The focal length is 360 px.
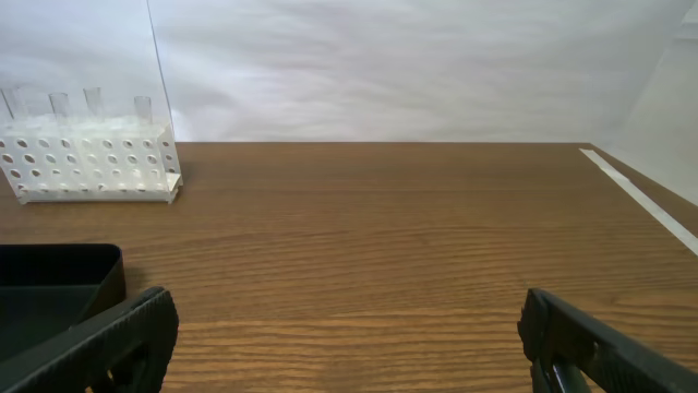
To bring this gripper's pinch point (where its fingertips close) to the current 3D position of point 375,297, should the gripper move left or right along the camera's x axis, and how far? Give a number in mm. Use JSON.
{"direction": "right", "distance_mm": 24}

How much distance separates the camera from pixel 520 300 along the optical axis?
0.338m

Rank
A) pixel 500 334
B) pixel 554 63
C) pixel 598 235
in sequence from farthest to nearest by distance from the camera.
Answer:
1. pixel 554 63
2. pixel 598 235
3. pixel 500 334

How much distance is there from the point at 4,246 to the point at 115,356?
330 millimetres

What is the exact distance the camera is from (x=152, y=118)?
17.07 inches

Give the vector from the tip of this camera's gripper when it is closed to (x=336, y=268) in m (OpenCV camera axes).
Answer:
(-0.014, 0.040, 0.266)

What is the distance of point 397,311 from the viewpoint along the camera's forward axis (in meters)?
0.320

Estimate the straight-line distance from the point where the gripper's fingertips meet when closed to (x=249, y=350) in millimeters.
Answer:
216

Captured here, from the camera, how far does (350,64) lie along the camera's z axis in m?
0.567

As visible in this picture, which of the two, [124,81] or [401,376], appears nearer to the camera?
[401,376]

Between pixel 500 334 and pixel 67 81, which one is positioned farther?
pixel 67 81

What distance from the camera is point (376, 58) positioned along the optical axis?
0.566m

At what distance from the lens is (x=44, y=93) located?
53.7 centimetres

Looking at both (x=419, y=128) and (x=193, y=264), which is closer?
(x=193, y=264)

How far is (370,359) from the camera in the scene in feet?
0.910

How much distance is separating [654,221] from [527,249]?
219mm

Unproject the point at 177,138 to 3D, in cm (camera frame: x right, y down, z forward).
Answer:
(-29.1, -10.5, 59.9)

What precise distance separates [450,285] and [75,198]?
450mm

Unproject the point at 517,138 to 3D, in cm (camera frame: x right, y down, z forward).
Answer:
(32.1, -11.9, 67.8)

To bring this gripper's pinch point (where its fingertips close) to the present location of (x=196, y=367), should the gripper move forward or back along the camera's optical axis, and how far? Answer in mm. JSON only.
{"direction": "forward", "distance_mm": 167}

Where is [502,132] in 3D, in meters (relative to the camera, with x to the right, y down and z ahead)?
(0.287, -0.127, 0.667)

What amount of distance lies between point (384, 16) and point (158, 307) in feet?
1.803

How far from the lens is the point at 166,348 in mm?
91

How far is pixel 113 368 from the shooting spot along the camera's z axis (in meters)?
0.073

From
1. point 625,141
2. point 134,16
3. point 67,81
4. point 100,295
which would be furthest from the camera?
point 625,141

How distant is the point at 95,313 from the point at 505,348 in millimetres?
320

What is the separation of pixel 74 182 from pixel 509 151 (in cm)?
66.4
